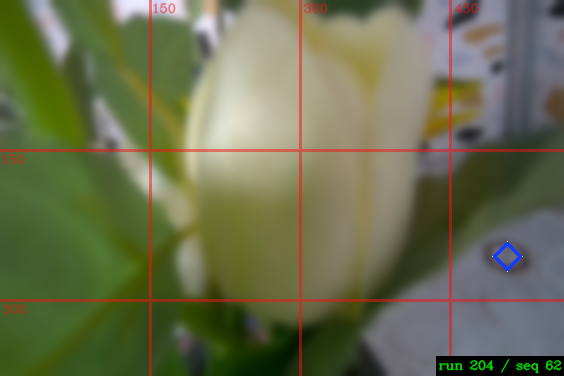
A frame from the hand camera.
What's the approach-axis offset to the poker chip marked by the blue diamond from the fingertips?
16.0 cm
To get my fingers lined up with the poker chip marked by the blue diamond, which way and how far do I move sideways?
Right by 26.9 cm
